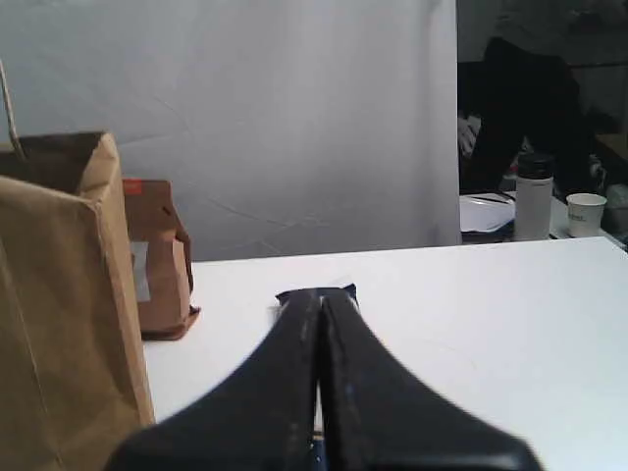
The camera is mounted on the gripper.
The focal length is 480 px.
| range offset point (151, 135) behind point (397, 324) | 33.2 cm |
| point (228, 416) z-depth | 6.3 cm |
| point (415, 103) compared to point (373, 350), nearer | point (373, 350) |
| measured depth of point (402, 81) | 86.4 cm |
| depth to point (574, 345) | 48.2 cm |
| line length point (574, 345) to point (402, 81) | 53.9 cm |
